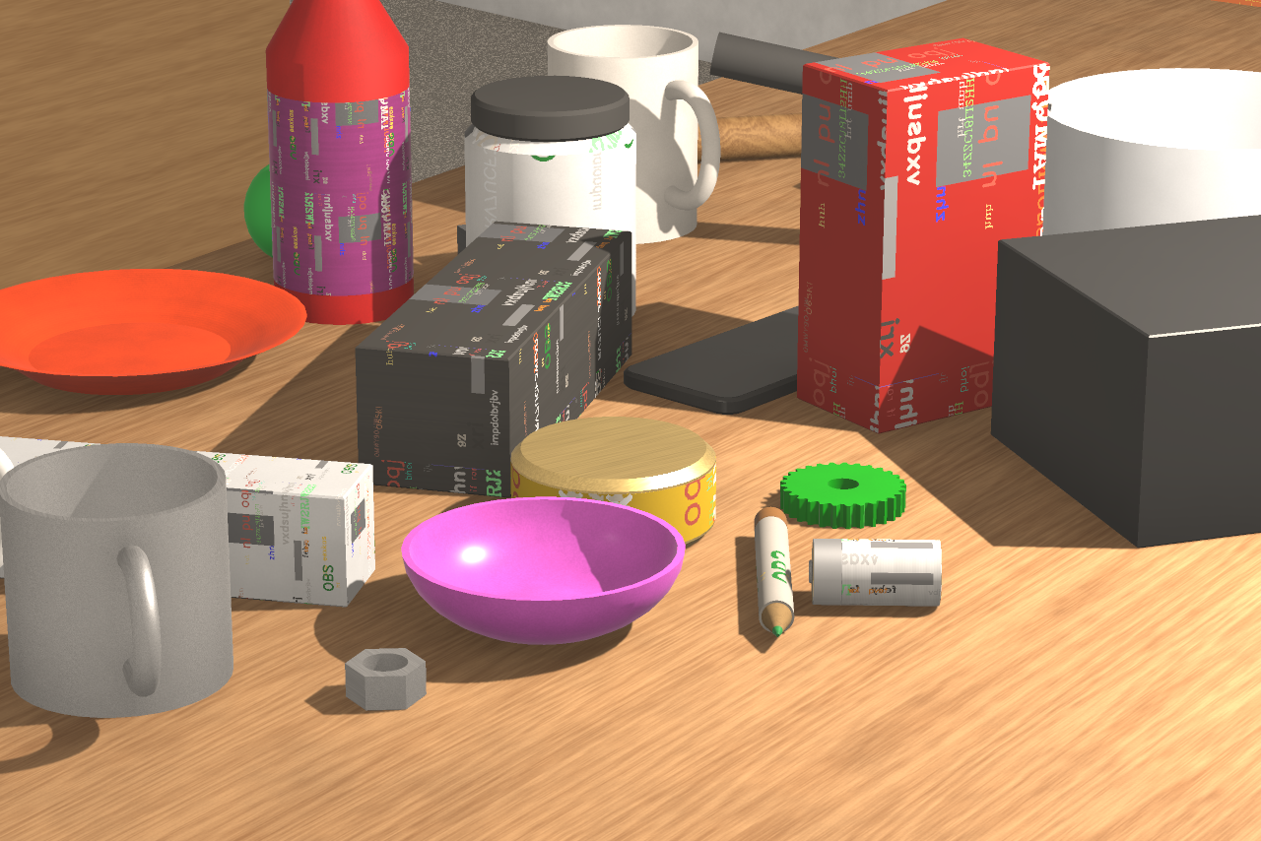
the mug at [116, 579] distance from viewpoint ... 1.22 m
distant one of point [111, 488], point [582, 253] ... point [582, 253]
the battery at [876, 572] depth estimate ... 1.32 m
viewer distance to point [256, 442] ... 1.51 m
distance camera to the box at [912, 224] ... 1.50 m
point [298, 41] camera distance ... 1.64 m
